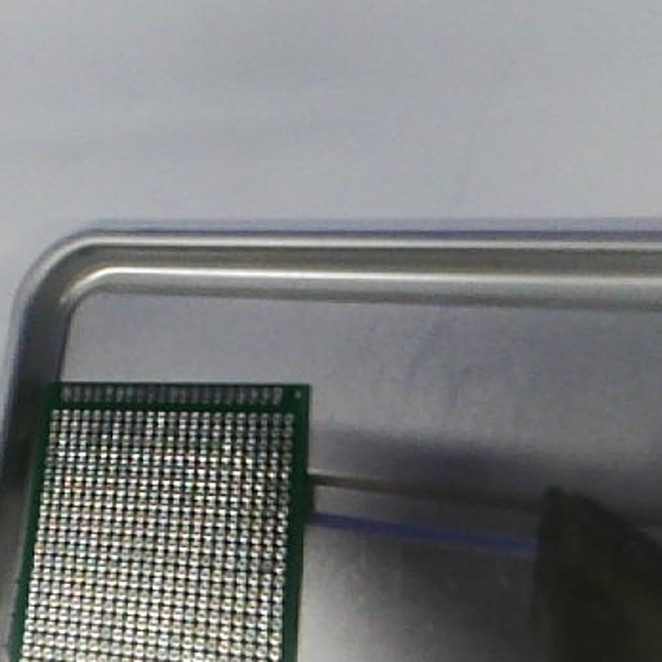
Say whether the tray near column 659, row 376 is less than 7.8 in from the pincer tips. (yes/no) yes
